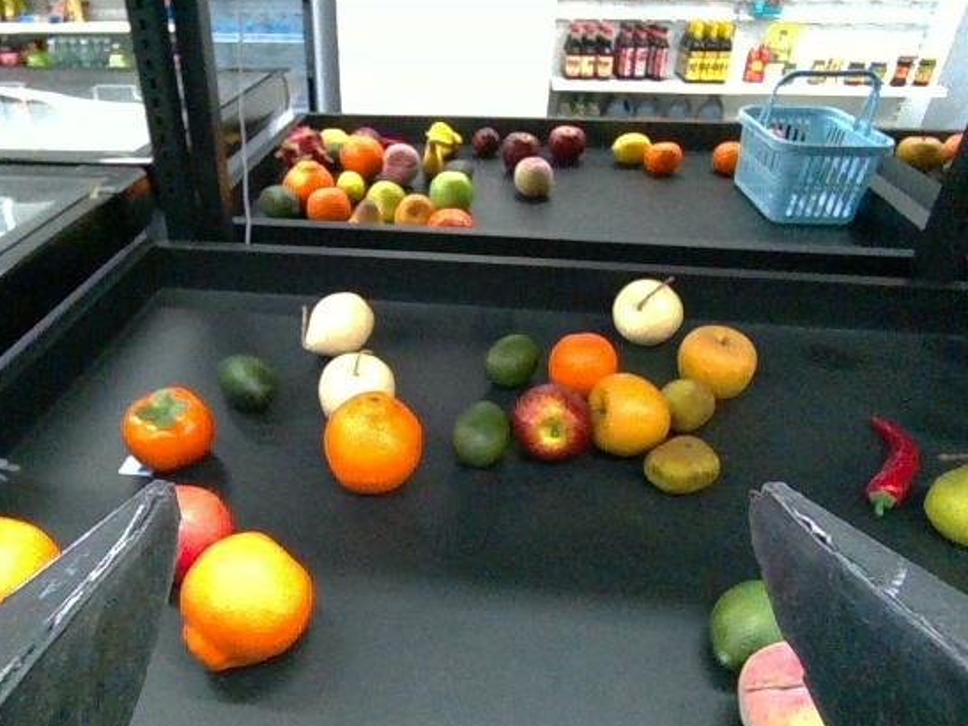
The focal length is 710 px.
<question>I'm curious how wide the likeliest lemon at 630,415 is. (in centimetres)</question>
<answer>8.3</answer>
<question>What gripper opening do I need for the red apple at 553,422? (in centimetres)</question>
<answer>8.0</answer>
<question>Which is at less depth: the likeliest lemon at 630,415 or the shelf at 544,627?</question>
<answer>shelf</answer>
